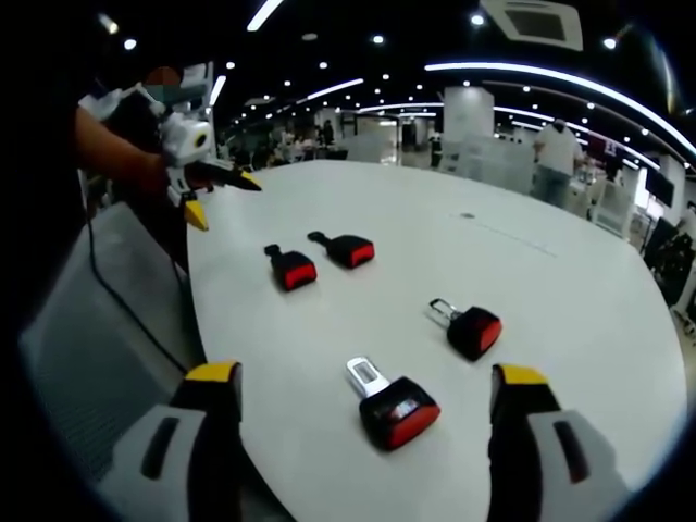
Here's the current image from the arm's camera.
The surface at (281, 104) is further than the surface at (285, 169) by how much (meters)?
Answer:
3.43
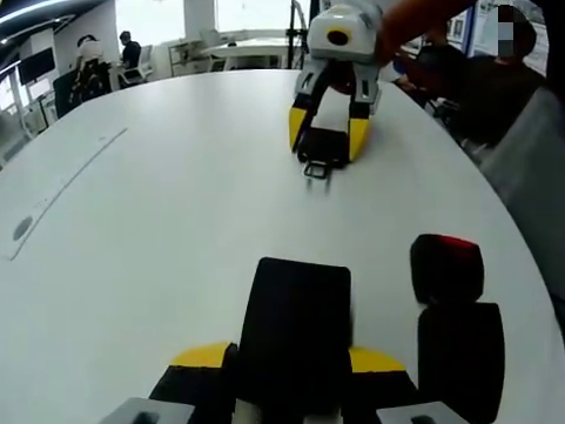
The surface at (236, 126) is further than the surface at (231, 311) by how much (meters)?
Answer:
0.19
